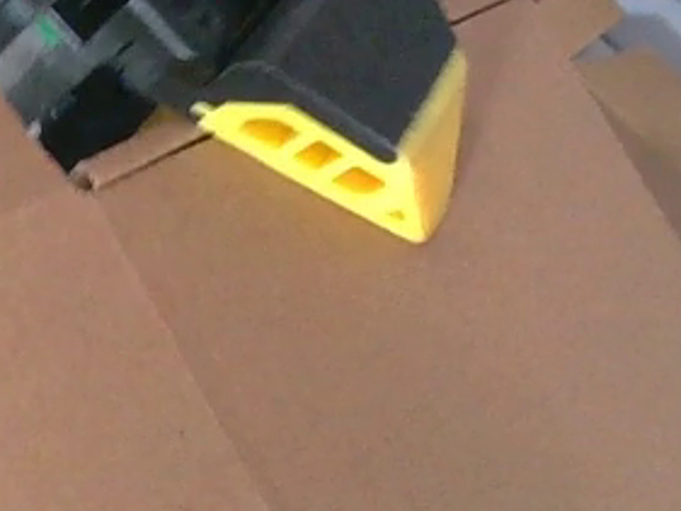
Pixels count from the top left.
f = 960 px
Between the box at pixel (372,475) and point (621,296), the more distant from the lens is point (621,296).
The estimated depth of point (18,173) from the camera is 0.16 m.
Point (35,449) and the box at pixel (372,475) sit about 0.07 m from each other.
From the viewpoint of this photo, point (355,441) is 0.19 m away.
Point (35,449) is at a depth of 0.15 m.
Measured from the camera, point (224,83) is 0.17 m away.
